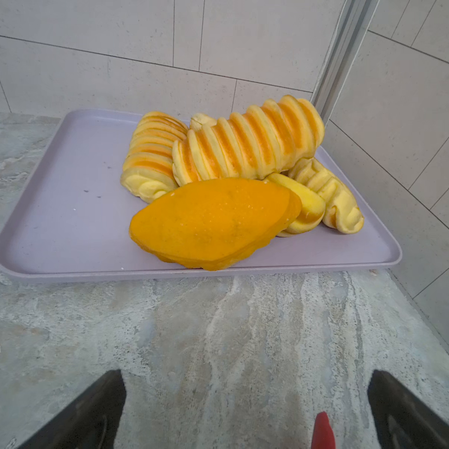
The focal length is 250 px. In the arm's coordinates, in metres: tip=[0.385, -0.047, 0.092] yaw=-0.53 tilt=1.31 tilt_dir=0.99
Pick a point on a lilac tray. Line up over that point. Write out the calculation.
Lilac tray: pixel (60, 239)
Going straight down, the gripper lands at: (214, 440)
Offset right in the picture ≈ -0.140 m
Offset up in the picture ≈ 0.123 m
Picture right, in the arm's axes = (cos(yaw), sin(yaw)) = (cos(-0.53), sin(-0.53)) = (0.863, -0.506)
Picture up, in the arm's axes = (-sin(yaw), cos(yaw)) = (0.506, 0.863)
Move = offset right × picture right + offset up × picture up = -0.140 × (0.863, -0.506) + 0.123 × (0.506, 0.863) = (-0.059, 0.177) m
Goal = tip + move = (0.385, -0.047) + (-0.059, 0.177) = (0.326, 0.130) m
Length of the move = √((-0.059)² + 0.177²) = 0.187 m
Lined up to begin with (within 0.02 m)? 0.187 ≥ 0.02, so no
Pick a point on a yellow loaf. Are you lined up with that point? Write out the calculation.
Yellow loaf: pixel (253, 145)
Going straight down, the gripper lands at: (214, 440)
Offset right in the picture ≈ 0.008 m
Offset up in the picture ≈ 0.182 m
Picture right, in the arm's axes = (cos(yaw), sin(yaw)) = (cos(-0.53), sin(-0.53)) = (0.863, -0.506)
Picture up, in the arm's axes = (-sin(yaw), cos(yaw)) = (0.506, 0.863)
Move = offset right × picture right + offset up × picture up = 0.008 × (0.863, -0.506) + 0.182 × (0.506, 0.863) = (0.099, 0.153) m
Goal = tip + move = (0.385, -0.047) + (0.099, 0.153) = (0.484, 0.106) m
Length of the move = √(0.099² + 0.153²) = 0.182 m
Lined up (within 0.02 m)? 0.182 ≥ 0.02, so no
